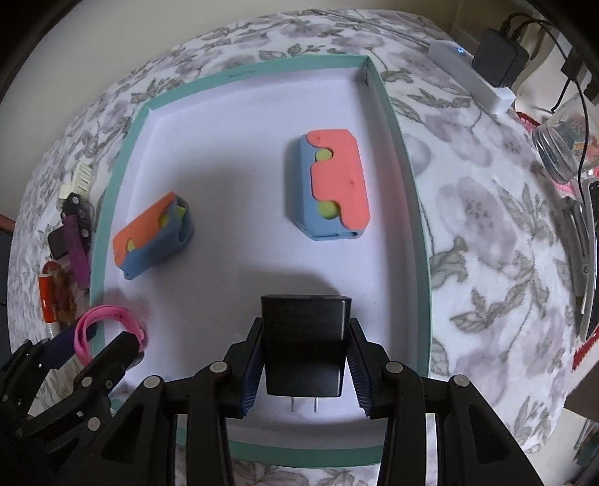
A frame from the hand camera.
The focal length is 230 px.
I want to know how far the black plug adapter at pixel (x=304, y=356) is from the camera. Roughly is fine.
0.10 meters.

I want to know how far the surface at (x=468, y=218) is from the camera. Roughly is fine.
0.13 meters.

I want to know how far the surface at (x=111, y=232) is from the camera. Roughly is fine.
0.14 meters.

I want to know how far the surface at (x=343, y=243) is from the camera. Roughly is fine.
0.14 meters.

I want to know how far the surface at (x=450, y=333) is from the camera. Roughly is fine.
0.12 meters.

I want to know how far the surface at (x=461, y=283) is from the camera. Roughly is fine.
0.13 meters.

